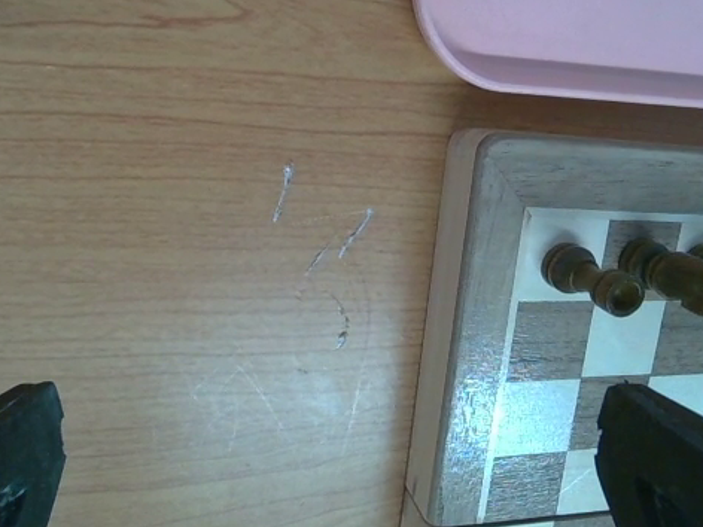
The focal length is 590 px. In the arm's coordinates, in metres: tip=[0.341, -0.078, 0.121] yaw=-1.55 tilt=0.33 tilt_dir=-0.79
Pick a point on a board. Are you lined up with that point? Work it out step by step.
Board: at (522, 358)
Spot straight below the gripper: (253, 249)
Error right in the picture ≈ 0.090 m
Error up in the picture ≈ -0.039 m
Picture right, in the arm's axes = (cos(yaw), sin(yaw)) = (cos(-1.55), sin(-1.55)) = (0.021, -1.000)
Picture up, in the arm's axes = (-sin(yaw), cos(yaw)) = (1.000, 0.021)
Move = error right * picture right + error up * picture up = 0.090 * (0.021, -1.000) + (-0.039) * (1.000, 0.021) = (-0.037, -0.091) m
New position = tip + move = (0.341, -0.078) + (-0.037, -0.091) = (0.304, -0.169) m
Length of the move = sqrt((-0.037)^2 + (-0.091)^2) = 0.098 m
Lined up (within 0.02 m)? 0.098 >= 0.02, so no
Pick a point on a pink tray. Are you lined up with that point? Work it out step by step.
Pink tray: at (538, 3)
Spot straight below the gripper: (253, 249)
Error right in the picture ≈ 0.100 m
Error up in the picture ≈ 0.082 m
Picture right, in the arm's axes = (cos(yaw), sin(yaw)) = (cos(-1.55), sin(-1.55)) = (0.021, -1.000)
Picture up, in the arm's axes = (-sin(yaw), cos(yaw)) = (1.000, 0.021)
Move = error right * picture right + error up * picture up = 0.100 * (0.021, -1.000) + 0.082 * (1.000, 0.021) = (0.084, -0.098) m
New position = tip + move = (0.341, -0.078) + (0.084, -0.098) = (0.425, -0.176) m
Length of the move = sqrt(0.084^2 + (-0.098)^2) = 0.129 m
Lined up (within 0.02 m)? 0.129 >= 0.02, so no
